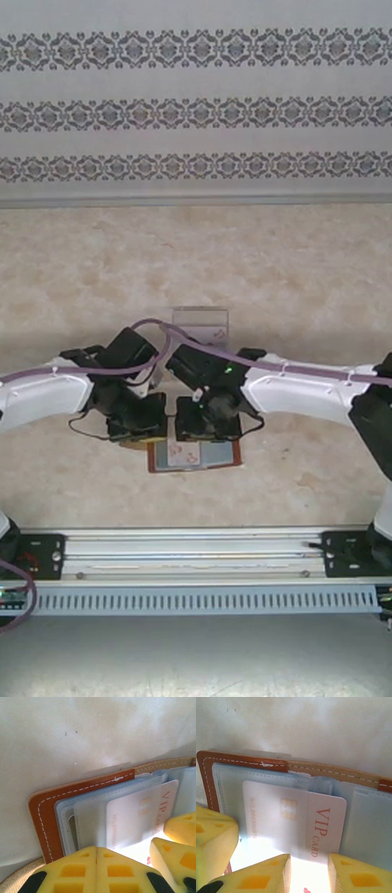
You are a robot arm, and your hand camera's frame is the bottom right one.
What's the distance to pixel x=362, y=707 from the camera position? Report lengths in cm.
Pixel x=362, y=707 sits about 6.8 cm away.
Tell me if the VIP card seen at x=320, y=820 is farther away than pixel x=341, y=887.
Yep.
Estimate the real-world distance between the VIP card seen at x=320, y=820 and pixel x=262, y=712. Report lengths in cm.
Close to 5.9 cm.
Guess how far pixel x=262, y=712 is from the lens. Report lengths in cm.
Maybe 8.6 cm.
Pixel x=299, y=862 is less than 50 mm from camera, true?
Nope.
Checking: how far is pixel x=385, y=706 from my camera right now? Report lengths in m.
Estimated at 0.065 m.
